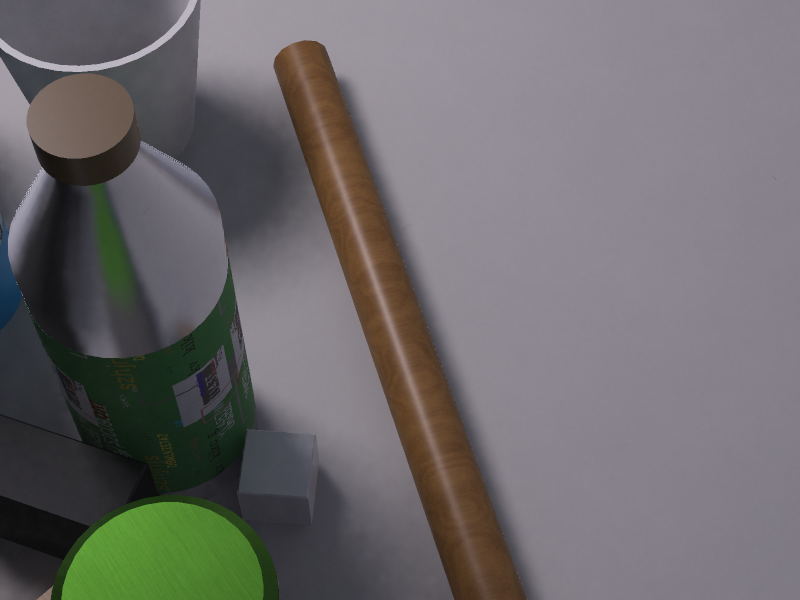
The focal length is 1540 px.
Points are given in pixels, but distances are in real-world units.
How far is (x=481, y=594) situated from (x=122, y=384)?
14.8cm

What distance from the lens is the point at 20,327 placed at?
62.9cm

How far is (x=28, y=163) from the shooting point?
0.671 metres

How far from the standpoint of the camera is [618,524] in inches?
22.99

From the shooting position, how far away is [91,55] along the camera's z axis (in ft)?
2.239

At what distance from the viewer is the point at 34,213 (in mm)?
460

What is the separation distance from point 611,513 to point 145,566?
208 millimetres

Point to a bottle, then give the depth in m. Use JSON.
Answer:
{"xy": [132, 290], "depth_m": 0.463}

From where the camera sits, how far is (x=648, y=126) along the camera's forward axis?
68.0 centimetres

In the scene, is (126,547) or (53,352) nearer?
(126,547)

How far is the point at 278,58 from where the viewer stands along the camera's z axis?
0.674m

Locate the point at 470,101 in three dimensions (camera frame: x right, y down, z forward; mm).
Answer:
(31, -88, 687)

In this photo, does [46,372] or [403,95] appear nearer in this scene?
[46,372]

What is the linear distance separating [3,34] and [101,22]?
2.37 inches

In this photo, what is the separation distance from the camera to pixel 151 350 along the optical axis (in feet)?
1.591

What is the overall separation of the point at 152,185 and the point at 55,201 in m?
0.028

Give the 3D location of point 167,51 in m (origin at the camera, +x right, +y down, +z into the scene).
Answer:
(-0.090, -0.096, 0.596)

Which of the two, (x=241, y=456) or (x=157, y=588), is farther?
(x=241, y=456)
